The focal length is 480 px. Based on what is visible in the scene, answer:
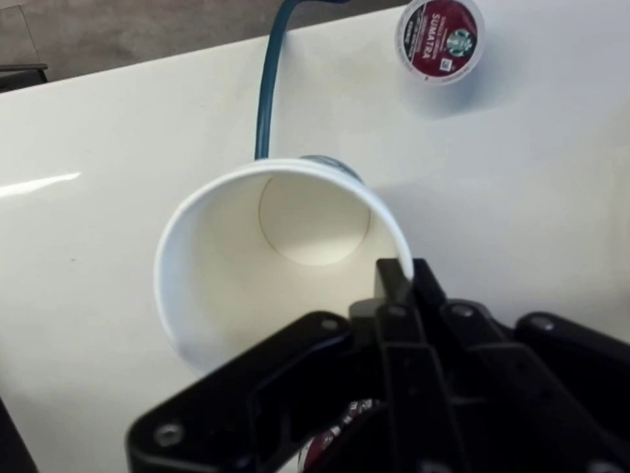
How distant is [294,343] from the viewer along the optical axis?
0.367ft

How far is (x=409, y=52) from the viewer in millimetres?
272

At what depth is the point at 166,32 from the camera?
1.134m

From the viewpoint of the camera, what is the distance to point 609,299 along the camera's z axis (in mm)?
365

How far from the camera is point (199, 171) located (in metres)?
0.350

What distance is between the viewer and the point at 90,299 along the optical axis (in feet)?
1.291

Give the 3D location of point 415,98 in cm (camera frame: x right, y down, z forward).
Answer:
(6.7, -9.2, 32.3)

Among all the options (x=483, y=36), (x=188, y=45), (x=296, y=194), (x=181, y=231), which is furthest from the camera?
(x=188, y=45)

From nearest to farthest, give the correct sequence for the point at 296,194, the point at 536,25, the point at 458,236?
the point at 296,194 → the point at 536,25 → the point at 458,236

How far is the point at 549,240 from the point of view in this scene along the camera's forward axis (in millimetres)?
351

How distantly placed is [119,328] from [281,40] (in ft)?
0.867

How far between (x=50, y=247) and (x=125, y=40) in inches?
36.72

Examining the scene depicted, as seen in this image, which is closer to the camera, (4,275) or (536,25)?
(536,25)

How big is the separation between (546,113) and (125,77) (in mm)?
286

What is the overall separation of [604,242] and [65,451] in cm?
49.8

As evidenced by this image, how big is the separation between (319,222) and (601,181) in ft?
0.735

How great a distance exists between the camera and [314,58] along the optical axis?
1.044 feet

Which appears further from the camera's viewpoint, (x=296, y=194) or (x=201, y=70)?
(x=201, y=70)

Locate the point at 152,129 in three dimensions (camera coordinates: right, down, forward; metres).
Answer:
(-0.115, -0.076, 0.342)

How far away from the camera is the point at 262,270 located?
0.225 metres

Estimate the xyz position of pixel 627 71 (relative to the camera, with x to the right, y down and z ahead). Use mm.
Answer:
(200, -106, 310)

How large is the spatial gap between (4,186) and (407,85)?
1.008 feet
